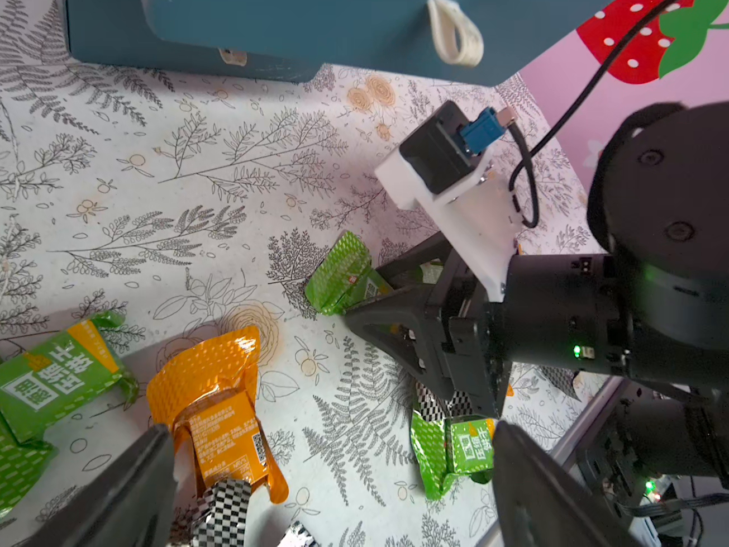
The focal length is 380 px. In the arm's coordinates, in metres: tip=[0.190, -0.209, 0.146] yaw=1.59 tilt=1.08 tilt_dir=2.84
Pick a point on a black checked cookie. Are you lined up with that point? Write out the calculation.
Black checked cookie: pixel (223, 509)
Spot straight below the gripper: (220, 446)
Offset right in the picture ≈ 0.004 m
Offset up in the picture ≈ -0.023 m
Picture right, in the arm's axes = (cos(yaw), sin(yaw)) = (cos(1.59), sin(1.59)) = (-0.019, 1.000)
Picture up, in the arm's axes = (-sin(yaw), cos(yaw)) = (-1.000, -0.019)
Move = offset right × picture right + offset up × picture up = 0.004 × (-0.019, 1.000) + (-0.023) × (-1.000, -0.019) = (0.023, 0.004) m
Goal = tip + move = (0.190, -0.209) + (0.023, 0.004) = (0.213, -0.205) m
Distance to move = √(0.023² + 0.004²) = 0.023 m
Lined up (within 0.02 m)? 0.023 ≥ 0.02, so no
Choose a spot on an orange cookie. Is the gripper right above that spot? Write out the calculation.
Orange cookie: pixel (218, 400)
Spot straight below the gripper: (220, 446)
Offset right in the picture ≈ -0.004 m
Offset up in the picture ≈ 0.019 m
Picture right, in the arm's axes = (cos(yaw), sin(yaw)) = (cos(1.59), sin(1.59)) = (-0.019, 1.000)
Picture up, in the arm's axes = (-sin(yaw), cos(yaw)) = (-1.000, -0.019)
Move = offset right × picture right + offset up × picture up = -0.004 × (-0.019, 1.000) + 0.019 × (-1.000, -0.019) = (-0.019, -0.004) m
Goal = tip + move = (0.190, -0.209) + (-0.019, -0.004) = (0.171, -0.213) m
Distance to move = √((-0.019)² + (-0.004)²) = 0.019 m
Lined up (within 0.02 m)? 0.019 < 0.02, so yes
